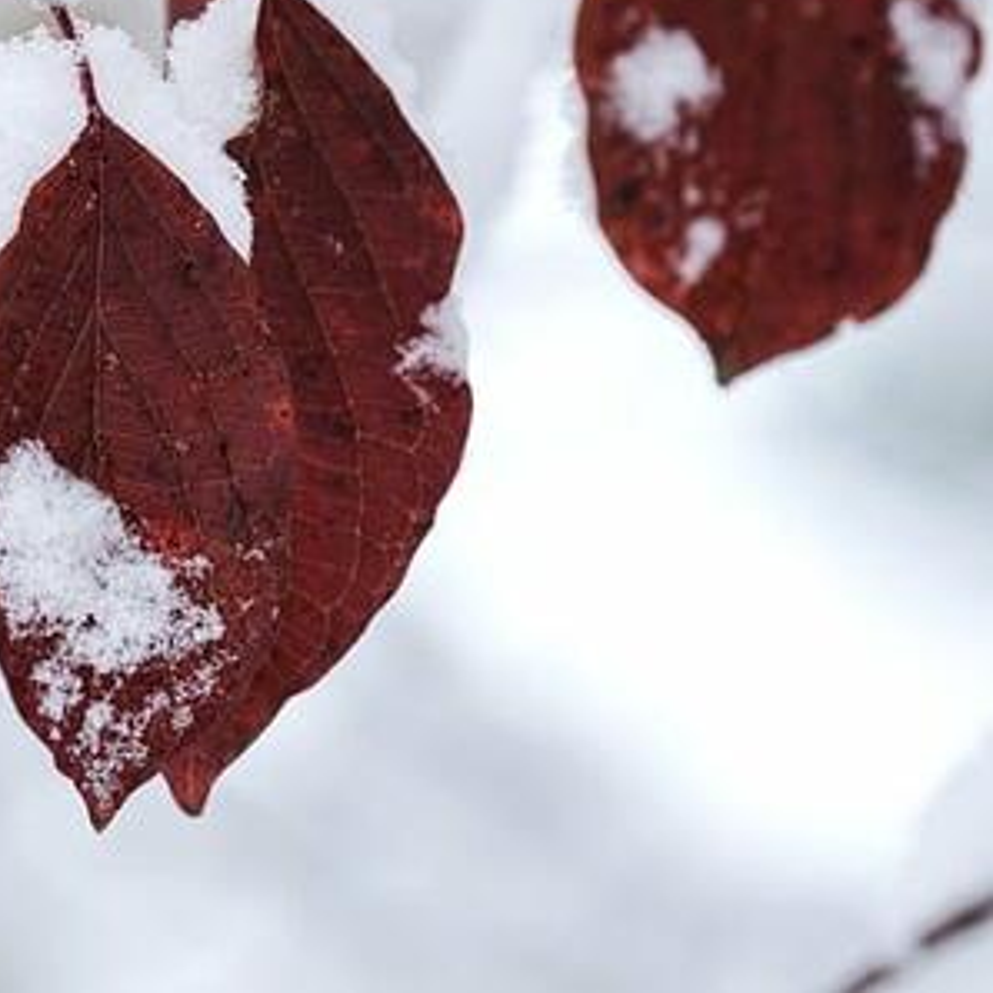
1. Find the distance between the spot at pixel <118, 614> and the camera.
11.1 inches or so.
2. Taking depth into account, what's the distance between the spot at pixel <118, 614> and the cluster of leaves seen at <194, 388>?
Best guess: 0.7 inches.
3. Compute the norm of the vector from the clump of snow seen at <91, 608> to the curled leaf seen at <341, 348>.
Around 1.1 inches.
4. Is the clump of snow seen at <91, 608> more than 30 inches from where the picture was taken? Answer yes or no.
No
5. Tell me how far into the scene the curled leaf seen at <341, 348> sits, measured from the camera.
11.5 inches, roughly.
6. Please verify whether the lens is less than 5 inches from the cluster of leaves seen at <194, 388>. Answer yes or no.
No
7. For the log: distance between the spot at pixel <711, 278> and the spot at pixel <118, 81>?
I'd say 2.0 inches.
